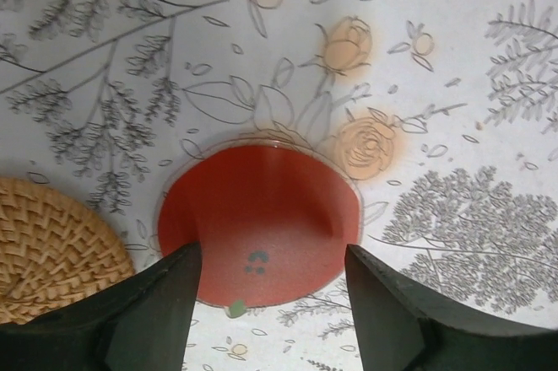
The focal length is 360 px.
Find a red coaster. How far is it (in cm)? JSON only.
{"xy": [261, 202], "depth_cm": 14.8}
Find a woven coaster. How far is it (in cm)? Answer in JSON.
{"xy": [20, 252], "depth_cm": 13.7}
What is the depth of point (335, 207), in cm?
15.5
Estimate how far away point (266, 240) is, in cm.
15.5
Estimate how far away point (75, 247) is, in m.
0.141
